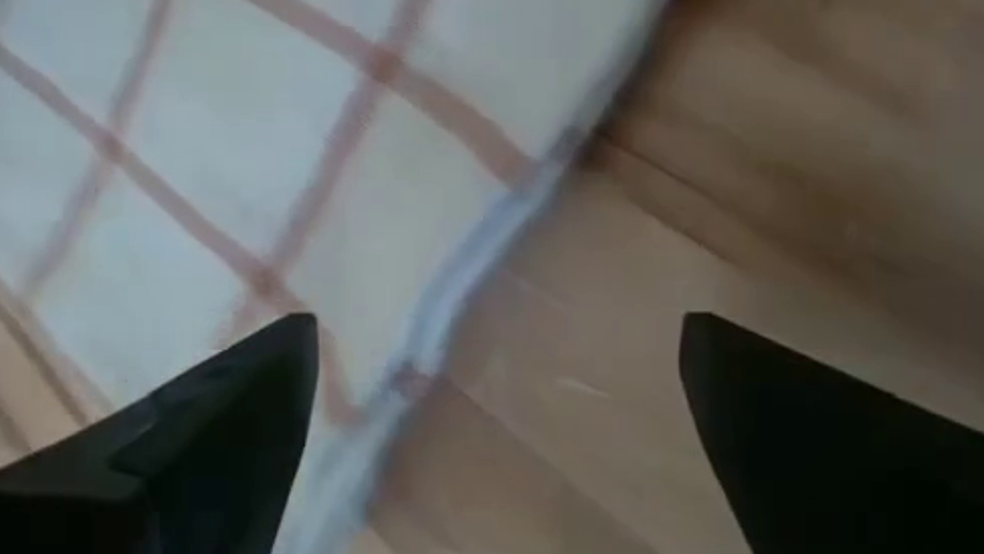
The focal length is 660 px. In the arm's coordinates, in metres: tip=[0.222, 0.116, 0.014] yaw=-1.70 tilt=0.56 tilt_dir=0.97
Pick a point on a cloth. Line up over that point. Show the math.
Cloth: at (229, 83)
Going straight down, the gripper lands at: (571, 307)
Offset right in the image ~ -0.094 m
Offset up in the image ~ 0.050 m
Image right, in the arm's axes = (cos(yaw), sin(yaw)) = (cos(-1.70), sin(-1.70)) = (-0.129, -0.992)
Image up, in the arm's axes = (-sin(yaw), cos(yaw)) = (0.992, -0.129)
Move = offset right * image right + offset up * image up = -0.094 * (-0.129, -0.992) + 0.050 * (0.992, -0.129) = (0.062, 0.087) m
New position = tip + move = (0.222, 0.116) + (0.062, 0.087) = (0.284, 0.203) m
Distance to move = sqrt(0.062**2 + 0.087**2) = 0.107 m
Lined up already (within 0.02 m)? 0.107 >= 0.02, so no
